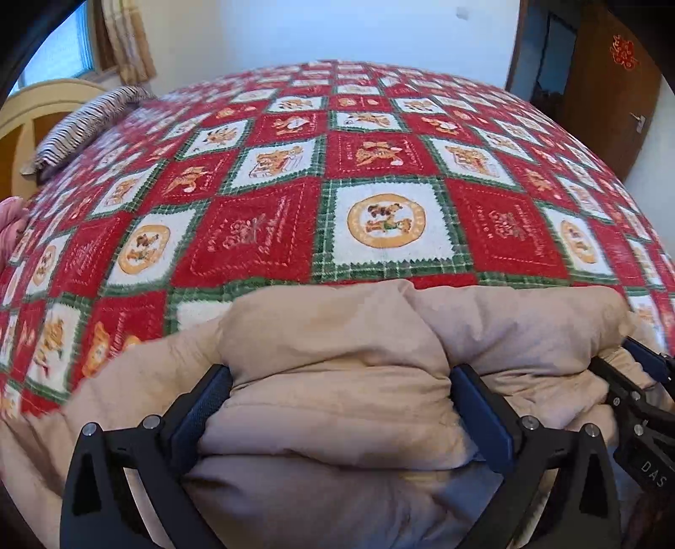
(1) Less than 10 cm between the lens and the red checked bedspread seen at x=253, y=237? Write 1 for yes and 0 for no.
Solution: 0
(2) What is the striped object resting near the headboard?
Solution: A pillow
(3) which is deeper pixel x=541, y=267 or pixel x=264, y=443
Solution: pixel x=541, y=267
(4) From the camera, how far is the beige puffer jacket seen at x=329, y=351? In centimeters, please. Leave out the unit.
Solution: 8.8
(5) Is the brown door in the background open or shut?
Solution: Open
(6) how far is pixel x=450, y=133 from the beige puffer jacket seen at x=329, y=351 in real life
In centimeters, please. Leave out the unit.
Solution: 30.2
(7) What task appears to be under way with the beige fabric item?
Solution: Handling or folding it on a bed
